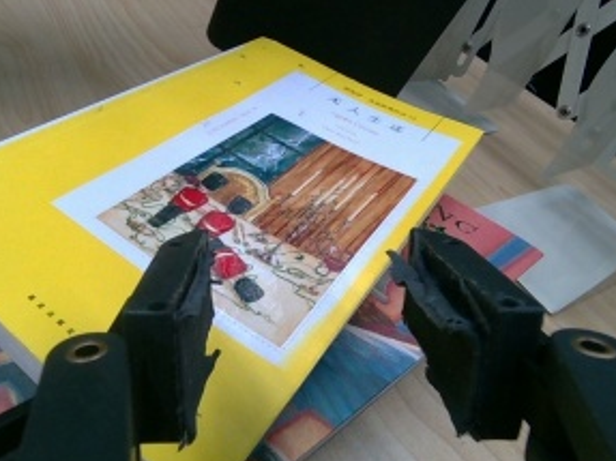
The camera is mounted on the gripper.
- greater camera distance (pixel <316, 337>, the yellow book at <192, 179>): the yellow book at <192, 179>
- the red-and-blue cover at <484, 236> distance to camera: 21.8 centimeters
